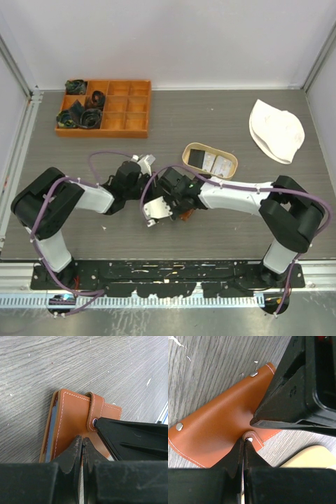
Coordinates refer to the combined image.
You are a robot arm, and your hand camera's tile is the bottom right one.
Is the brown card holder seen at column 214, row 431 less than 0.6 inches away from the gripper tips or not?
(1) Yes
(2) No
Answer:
2
